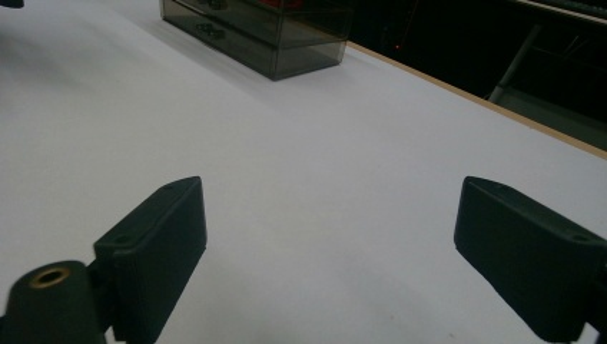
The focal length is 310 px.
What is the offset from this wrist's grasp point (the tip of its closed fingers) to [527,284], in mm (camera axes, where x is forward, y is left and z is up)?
(-39, -45, -20)

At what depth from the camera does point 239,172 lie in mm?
216

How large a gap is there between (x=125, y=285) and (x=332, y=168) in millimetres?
192

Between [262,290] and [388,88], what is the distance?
0.326 m

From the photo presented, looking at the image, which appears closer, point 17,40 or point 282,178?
point 282,178

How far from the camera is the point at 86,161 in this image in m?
0.195

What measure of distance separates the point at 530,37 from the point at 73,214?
1.734 metres

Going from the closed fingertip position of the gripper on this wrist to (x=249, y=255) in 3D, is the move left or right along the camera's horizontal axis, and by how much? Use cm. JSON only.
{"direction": "left", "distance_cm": 3.7}

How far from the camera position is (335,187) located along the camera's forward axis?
0.736 feet

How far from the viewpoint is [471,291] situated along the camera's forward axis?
0.572ft

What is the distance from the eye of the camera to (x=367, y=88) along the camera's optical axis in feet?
1.267

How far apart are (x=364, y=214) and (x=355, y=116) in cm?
14.0

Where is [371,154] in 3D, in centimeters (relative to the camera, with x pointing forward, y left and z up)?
(26.9, -5.9, 1.5)

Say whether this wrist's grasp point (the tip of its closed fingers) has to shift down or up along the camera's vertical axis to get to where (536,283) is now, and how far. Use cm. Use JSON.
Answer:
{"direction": "down", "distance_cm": 1.9}

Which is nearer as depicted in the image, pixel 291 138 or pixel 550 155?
pixel 291 138

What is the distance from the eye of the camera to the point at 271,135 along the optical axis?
26.1cm

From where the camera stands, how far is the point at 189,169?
208 mm

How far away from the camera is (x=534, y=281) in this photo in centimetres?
7.1

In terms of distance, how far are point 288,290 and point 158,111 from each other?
187mm

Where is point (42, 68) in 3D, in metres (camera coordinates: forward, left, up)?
(0.276, 0.233, 0.093)

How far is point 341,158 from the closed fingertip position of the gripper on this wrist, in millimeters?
145

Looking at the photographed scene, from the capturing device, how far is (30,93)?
24.2cm

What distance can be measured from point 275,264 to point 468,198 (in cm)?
10.4

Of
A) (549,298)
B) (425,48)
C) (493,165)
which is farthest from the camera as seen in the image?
(425,48)

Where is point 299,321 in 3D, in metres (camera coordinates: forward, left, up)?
(0.142, 0.001, -0.069)

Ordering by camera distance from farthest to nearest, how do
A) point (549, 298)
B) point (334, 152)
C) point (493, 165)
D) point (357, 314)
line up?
point (493, 165) > point (334, 152) > point (357, 314) > point (549, 298)
